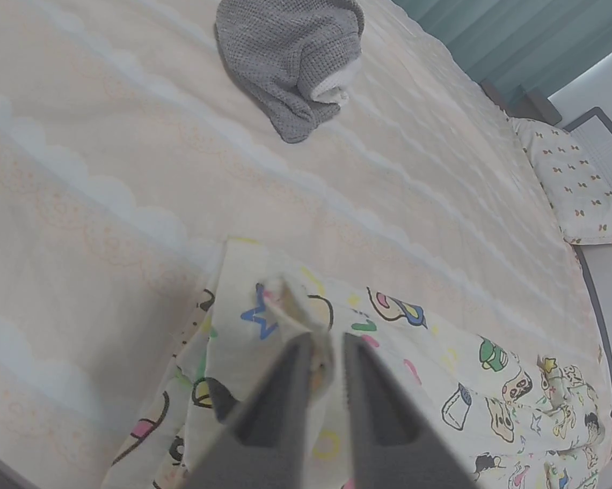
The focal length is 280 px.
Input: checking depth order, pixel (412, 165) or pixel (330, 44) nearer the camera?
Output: pixel (330, 44)
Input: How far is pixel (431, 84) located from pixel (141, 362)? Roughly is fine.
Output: 0.58 meters
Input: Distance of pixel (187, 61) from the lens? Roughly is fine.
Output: 0.16 meters
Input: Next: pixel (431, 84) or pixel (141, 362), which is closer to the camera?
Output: pixel (141, 362)
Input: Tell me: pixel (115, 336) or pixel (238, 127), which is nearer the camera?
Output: pixel (115, 336)
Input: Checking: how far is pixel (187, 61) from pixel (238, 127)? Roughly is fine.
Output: 0.07 meters
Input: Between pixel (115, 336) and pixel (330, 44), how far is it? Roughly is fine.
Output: 0.21 meters
